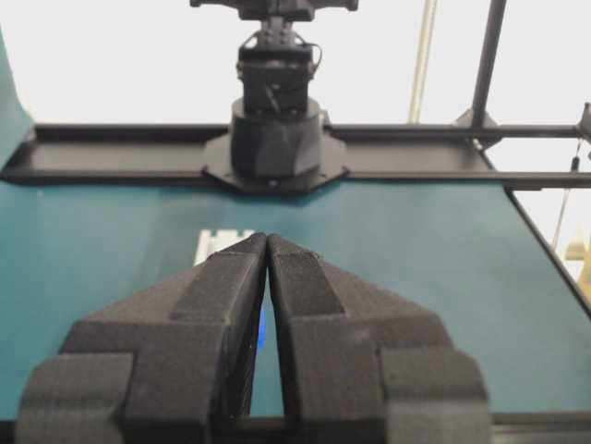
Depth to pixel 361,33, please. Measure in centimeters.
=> 112.5
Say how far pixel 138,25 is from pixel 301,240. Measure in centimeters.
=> 60.6
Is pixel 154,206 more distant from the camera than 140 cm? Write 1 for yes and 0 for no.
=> 0
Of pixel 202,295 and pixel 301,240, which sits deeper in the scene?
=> pixel 301,240
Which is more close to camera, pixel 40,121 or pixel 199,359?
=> pixel 199,359
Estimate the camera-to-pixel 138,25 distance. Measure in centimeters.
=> 109.0
